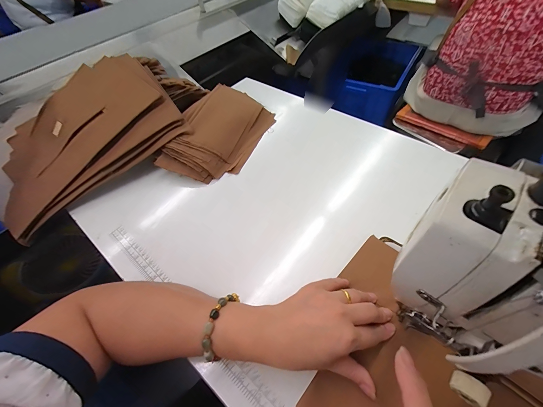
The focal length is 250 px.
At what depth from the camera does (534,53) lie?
67.3 centimetres

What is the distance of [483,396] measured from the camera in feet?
0.527

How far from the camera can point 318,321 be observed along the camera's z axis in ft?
0.808

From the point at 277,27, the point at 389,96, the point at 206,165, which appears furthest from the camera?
the point at 389,96

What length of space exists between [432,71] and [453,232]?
971 millimetres

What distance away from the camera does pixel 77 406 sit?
0.714 feet

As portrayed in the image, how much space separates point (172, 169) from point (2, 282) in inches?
20.73

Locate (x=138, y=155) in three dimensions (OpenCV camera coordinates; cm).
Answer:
(-24.7, -8.9, 46.3)

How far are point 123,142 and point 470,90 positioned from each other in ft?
3.248

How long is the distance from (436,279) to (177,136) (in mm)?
457

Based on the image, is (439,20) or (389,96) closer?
(389,96)

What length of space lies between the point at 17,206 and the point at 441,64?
119.8cm

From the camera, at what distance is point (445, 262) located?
151 mm

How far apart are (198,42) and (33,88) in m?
0.527

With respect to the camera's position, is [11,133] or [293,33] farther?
[293,33]

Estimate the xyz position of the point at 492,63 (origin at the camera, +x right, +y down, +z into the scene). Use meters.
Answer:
(0.643, -0.407, 0.723)

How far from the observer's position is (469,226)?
138 millimetres

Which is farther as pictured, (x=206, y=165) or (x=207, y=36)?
(x=207, y=36)

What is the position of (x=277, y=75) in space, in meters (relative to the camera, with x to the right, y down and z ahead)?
(0.035, -0.689, 1.335)

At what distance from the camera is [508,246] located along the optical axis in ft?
0.415

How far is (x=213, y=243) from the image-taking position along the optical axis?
63.9 centimetres

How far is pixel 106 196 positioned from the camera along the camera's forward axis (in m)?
0.460

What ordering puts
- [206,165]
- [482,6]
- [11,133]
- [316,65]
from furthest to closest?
1. [316,65]
2. [482,6]
3. [11,133]
4. [206,165]
